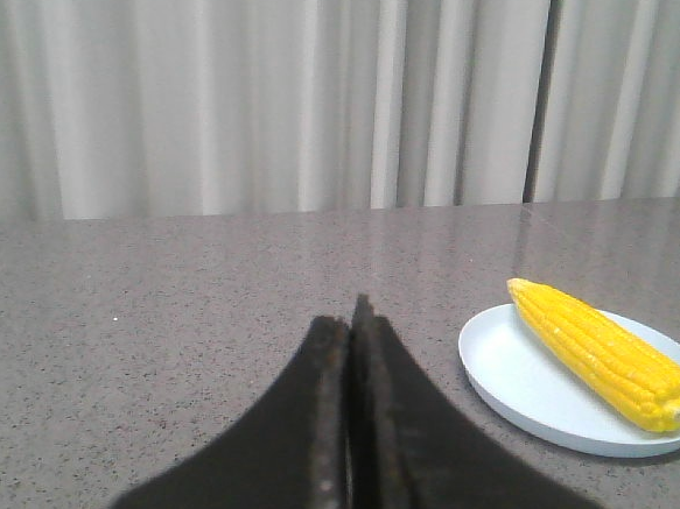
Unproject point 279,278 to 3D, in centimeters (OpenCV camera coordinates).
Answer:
(-6.4, 2.6, 60.8)

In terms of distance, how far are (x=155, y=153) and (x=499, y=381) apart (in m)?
0.55

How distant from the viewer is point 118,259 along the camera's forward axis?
649 millimetres

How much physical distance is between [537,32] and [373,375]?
818 mm

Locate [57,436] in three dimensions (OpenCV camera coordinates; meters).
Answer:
(-0.183, 0.117, 0.384)

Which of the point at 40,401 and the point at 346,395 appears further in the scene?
the point at 40,401

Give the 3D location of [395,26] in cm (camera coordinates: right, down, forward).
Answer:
(7.4, -30.2, 74.3)

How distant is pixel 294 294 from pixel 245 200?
0.919 feet

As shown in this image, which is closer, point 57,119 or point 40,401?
point 40,401

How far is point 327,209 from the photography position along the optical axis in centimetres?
83.7

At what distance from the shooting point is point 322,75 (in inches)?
29.72

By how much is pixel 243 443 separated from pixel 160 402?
14.67 inches

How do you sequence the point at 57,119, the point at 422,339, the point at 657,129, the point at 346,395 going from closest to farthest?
the point at 346,395 < the point at 422,339 < the point at 57,119 < the point at 657,129

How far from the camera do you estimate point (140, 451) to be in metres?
0.37

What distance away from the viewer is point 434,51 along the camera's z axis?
78.5cm

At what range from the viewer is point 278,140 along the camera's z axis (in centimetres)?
79.5

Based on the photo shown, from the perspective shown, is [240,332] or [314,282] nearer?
[240,332]

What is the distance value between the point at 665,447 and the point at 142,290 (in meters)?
0.46

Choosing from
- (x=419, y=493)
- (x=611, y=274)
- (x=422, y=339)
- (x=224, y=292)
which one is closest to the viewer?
(x=419, y=493)

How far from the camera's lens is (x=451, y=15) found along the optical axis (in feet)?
2.48

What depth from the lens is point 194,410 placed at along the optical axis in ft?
1.34

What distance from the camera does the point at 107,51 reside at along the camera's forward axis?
70.8 centimetres

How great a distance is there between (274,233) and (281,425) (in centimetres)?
66.7
